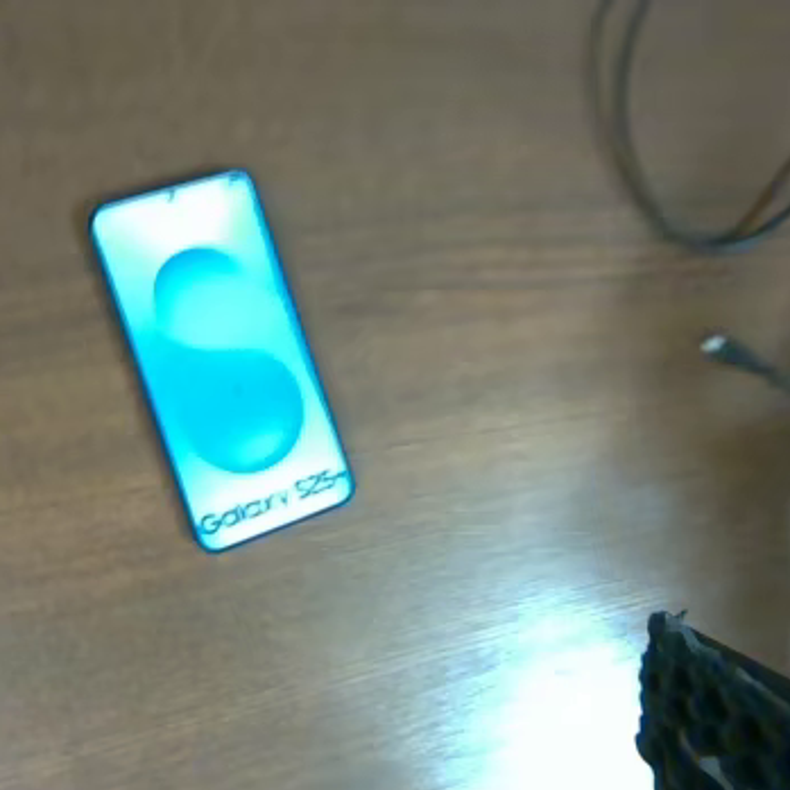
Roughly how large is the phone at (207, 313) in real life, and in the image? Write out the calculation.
Real size ≈ 15.6 cm
Edges: (166, 188), (278, 525)
Size in pixels = √((278 − 166)² + (525 − 188)²) = 355 px
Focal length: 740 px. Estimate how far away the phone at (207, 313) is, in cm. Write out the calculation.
Distance from the camera = focal length × real size / size in pixels = 740 × 15.6 / 355 = 32.5 cm
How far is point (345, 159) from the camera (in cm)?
35.3
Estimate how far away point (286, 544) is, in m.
0.335
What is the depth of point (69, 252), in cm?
31.8
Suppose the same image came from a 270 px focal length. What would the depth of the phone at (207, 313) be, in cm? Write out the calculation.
Distance from the camera = focal length × real size / size in pixels = 270 × 15.6 / 355 = 11.9 cm
